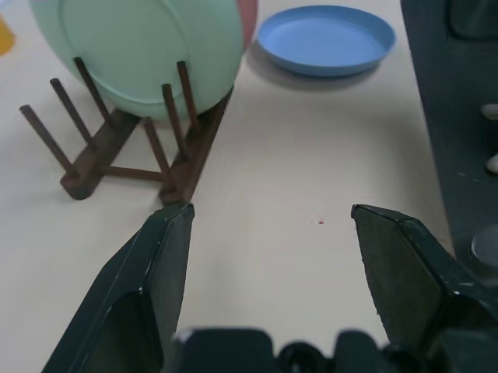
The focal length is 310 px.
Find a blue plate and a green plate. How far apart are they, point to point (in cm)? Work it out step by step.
Blue plate: at (320, 40), depth ≈ 44.3 cm
Green plate: at (130, 43), depth ≈ 25.1 cm
Gap in the image plane ≈ 22.5 cm
Depth gap = 44.3 − 25.1 = 19.2 cm
Straight-line distance = √(gap in the image plane² + depth gap²) = √(22.5² + 19.2²) = 29.6 cm
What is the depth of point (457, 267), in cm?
6.5
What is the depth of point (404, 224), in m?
0.077
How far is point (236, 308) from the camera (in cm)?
21.6
